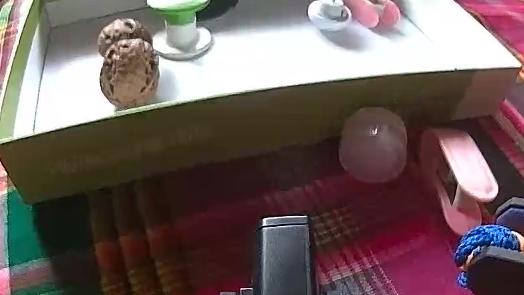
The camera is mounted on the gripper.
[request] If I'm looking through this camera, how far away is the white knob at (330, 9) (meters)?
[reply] Its depth is about 0.221 meters.
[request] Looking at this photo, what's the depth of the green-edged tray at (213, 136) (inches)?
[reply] Its depth is about 5.9 inches.
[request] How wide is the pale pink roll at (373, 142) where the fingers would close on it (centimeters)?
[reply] That'd be about 2.7 centimeters.
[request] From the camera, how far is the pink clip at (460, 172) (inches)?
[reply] Looks like 5.7 inches.
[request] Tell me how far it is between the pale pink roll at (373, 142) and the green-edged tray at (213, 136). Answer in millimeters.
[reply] Roughly 60 millimeters in a straight line.
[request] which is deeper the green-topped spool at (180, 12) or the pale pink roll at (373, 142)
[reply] I'd go with the green-topped spool.
